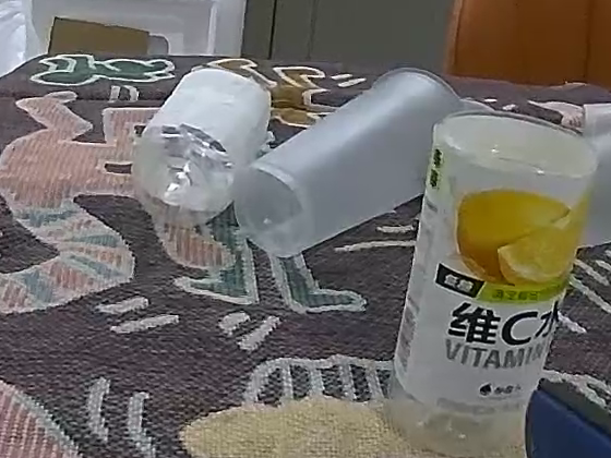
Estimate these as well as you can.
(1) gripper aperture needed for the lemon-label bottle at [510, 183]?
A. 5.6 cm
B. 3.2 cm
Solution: A. 5.6 cm
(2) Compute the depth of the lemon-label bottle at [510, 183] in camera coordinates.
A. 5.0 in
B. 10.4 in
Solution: B. 10.4 in
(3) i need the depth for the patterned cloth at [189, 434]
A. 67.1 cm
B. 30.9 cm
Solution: B. 30.9 cm
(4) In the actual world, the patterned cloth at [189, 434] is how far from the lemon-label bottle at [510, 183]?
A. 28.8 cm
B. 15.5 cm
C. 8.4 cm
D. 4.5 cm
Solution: B. 15.5 cm
